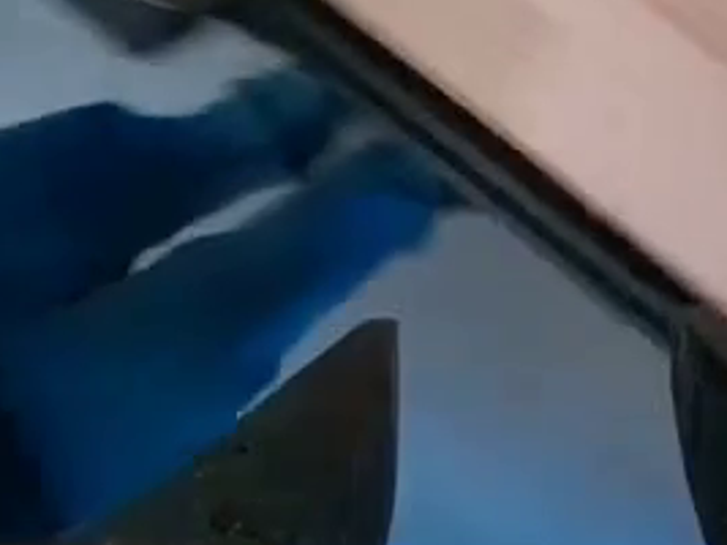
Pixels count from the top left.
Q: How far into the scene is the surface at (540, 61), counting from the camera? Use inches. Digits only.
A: 12.0
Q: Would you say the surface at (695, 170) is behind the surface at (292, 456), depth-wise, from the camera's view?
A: Yes
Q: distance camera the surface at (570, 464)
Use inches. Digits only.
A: 51.6
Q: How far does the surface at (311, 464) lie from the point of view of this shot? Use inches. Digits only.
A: 2.7
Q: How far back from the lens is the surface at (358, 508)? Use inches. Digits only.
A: 2.9
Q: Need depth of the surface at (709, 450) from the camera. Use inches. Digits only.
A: 3.6
